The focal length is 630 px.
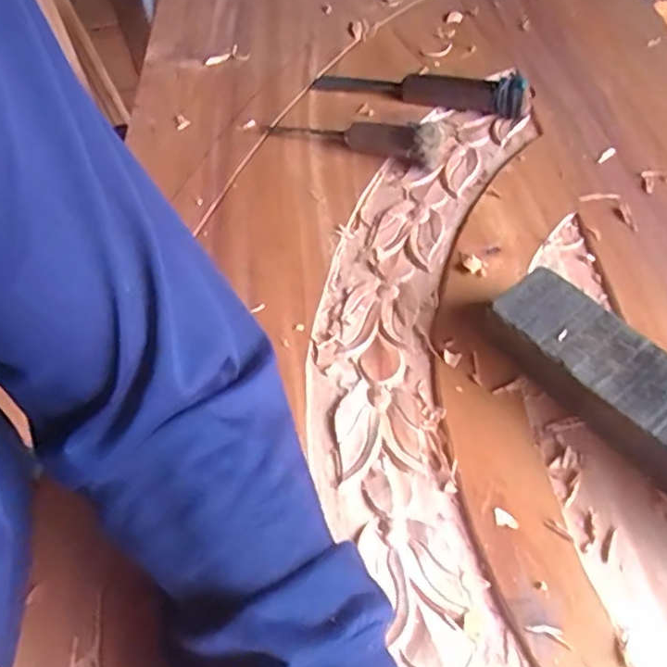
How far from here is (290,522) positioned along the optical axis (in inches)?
11.70

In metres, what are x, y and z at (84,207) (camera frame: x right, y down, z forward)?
(-0.093, -0.047, 0.248)

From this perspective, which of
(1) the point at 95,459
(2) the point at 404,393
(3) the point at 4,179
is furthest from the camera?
(2) the point at 404,393

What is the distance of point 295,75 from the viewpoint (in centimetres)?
68.5

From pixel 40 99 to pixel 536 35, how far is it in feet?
2.052

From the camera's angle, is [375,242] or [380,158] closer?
[375,242]

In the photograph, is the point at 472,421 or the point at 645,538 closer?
the point at 645,538

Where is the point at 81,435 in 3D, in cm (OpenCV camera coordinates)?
(-11.2, 4.6, 29.0)

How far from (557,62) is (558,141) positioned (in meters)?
0.147

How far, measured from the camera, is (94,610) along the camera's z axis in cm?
37.0

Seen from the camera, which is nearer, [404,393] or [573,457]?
[573,457]

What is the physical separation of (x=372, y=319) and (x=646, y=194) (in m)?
0.261

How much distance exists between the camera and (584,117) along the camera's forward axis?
589mm

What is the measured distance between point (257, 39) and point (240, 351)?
0.535 meters

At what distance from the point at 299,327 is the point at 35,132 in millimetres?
264

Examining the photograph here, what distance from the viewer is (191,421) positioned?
0.294m

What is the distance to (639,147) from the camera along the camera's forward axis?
0.549 m

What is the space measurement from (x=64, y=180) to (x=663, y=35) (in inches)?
25.52

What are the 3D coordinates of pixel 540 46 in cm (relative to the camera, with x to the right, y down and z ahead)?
(22.8, -31.3, 67.5)

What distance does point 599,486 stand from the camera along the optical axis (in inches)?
14.74

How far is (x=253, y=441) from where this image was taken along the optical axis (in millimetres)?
308

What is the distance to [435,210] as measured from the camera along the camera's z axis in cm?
53.7

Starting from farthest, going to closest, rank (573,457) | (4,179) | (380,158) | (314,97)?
(314,97)
(380,158)
(573,457)
(4,179)
